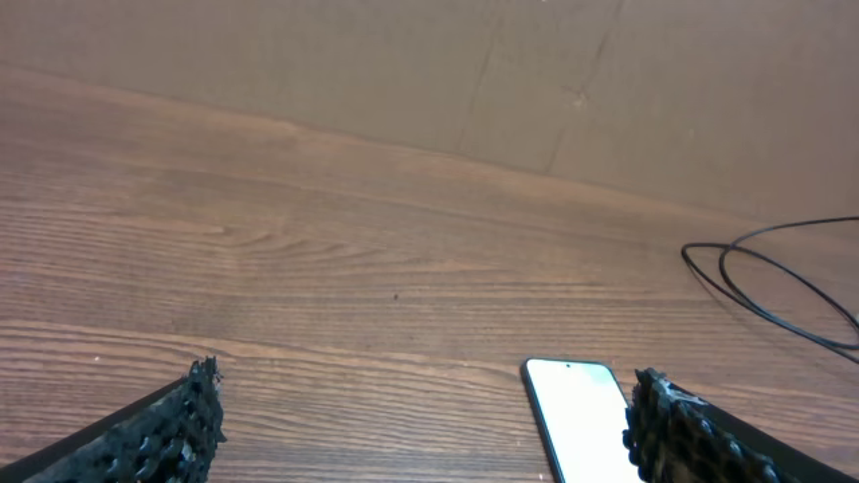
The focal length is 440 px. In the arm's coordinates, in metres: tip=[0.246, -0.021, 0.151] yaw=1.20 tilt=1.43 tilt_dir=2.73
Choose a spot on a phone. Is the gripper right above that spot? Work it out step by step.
Phone: at (577, 397)
Spot straight below the gripper: below the image
Gap right in the image ≈ 0.155 m
Gap up in the image ≈ 0.136 m
Image right, in the arm's axes = (cos(yaw), sin(yaw)) = (cos(1.20), sin(1.20)) = (0.362, 0.932)
Image up, in the arm's axes = (-sin(yaw), cos(yaw)) = (-0.932, 0.362)
Move = gap right * image right + gap up * image up = 0.155 * (0.362, 0.932) + 0.136 * (-0.932, 0.362) = (-0.071, 0.194) m
Goal = tip + move = (0.246, -0.021) + (-0.071, 0.194) = (0.175, 0.173) m
Length of the move = sqrt((-0.071)^2 + 0.194^2) = 0.207 m
Lined up (within 0.02 m)? 0.207 >= 0.02, so no
